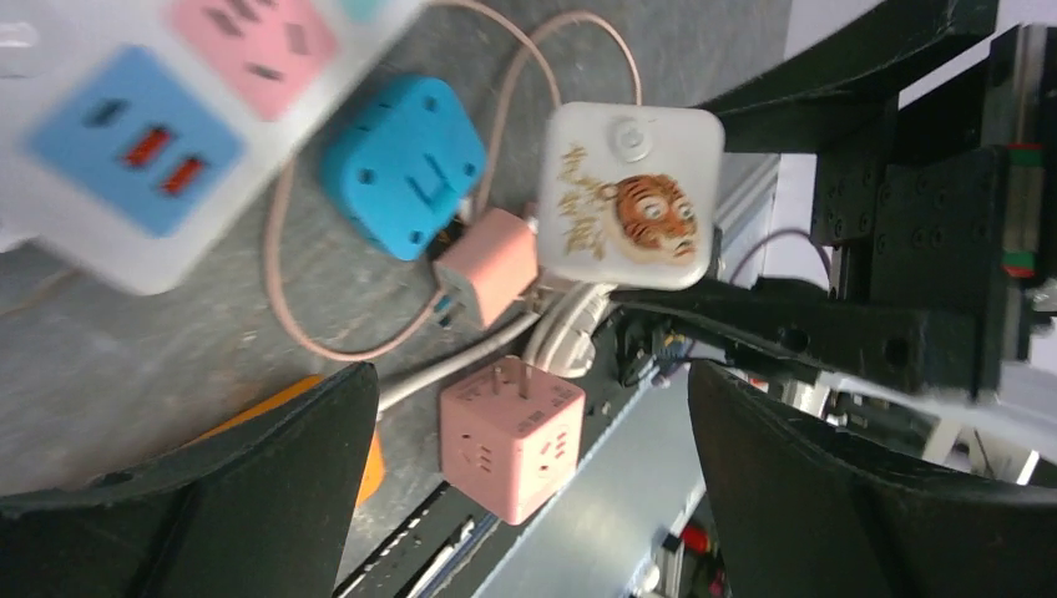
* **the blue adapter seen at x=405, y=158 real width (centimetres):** 6.7
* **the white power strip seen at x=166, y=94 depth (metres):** 0.129
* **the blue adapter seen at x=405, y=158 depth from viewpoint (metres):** 0.209
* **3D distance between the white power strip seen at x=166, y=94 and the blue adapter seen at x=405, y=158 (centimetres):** 8.9
